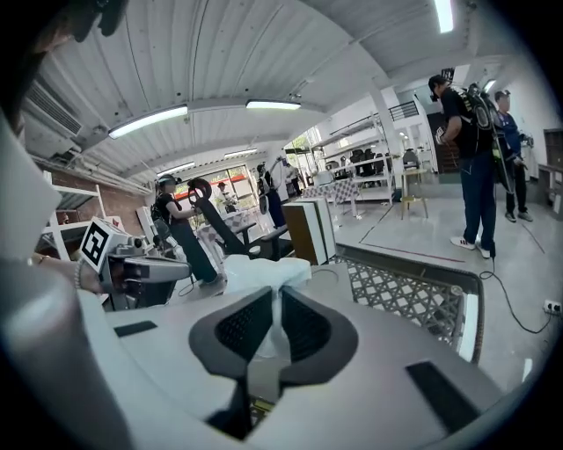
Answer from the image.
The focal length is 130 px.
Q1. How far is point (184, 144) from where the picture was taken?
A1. It's 108.5 inches away.

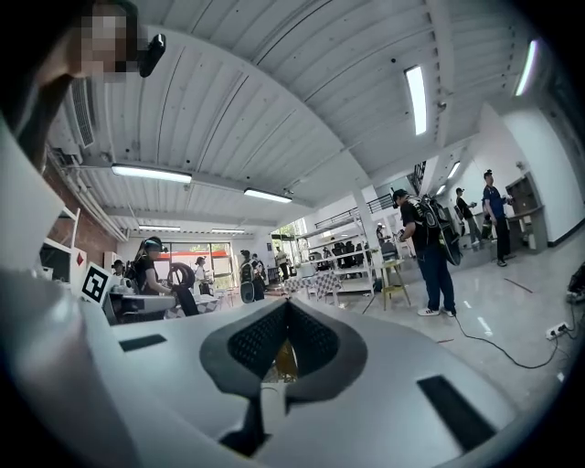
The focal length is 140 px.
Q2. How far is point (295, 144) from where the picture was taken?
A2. It's 80.9 inches away.

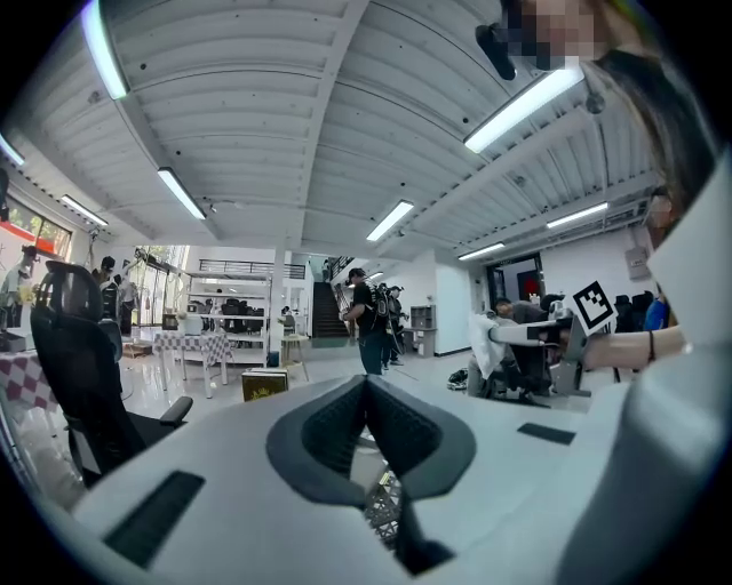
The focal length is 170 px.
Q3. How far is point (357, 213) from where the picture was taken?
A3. It's 114.9 inches away.

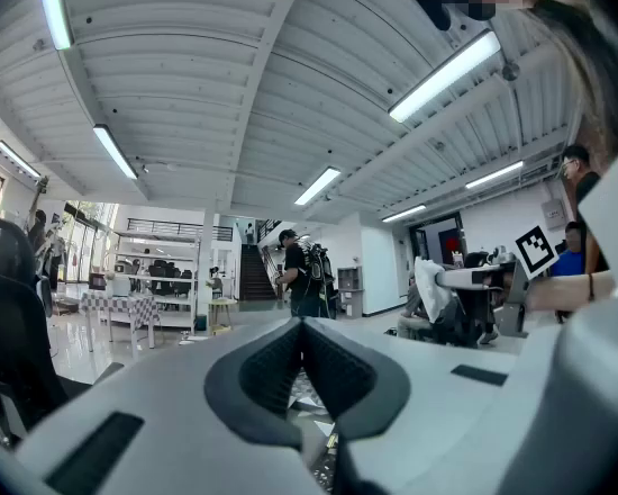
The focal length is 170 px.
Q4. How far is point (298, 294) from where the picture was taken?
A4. It's 70.3 inches away.

